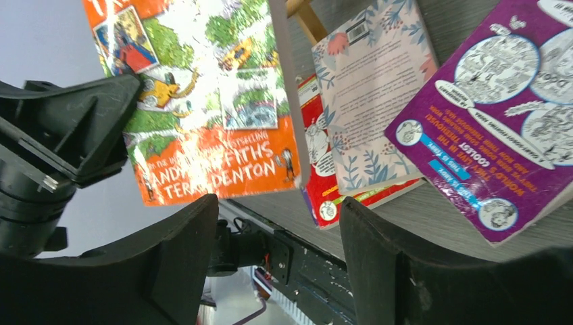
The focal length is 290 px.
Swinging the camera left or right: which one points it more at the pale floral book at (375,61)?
Right

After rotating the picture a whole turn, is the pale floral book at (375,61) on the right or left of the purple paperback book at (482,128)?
Left

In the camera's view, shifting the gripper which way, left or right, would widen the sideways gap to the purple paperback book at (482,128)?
Left

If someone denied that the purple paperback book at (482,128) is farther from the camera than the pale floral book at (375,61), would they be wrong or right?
Right

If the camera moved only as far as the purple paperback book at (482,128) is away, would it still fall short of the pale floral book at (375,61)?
Yes

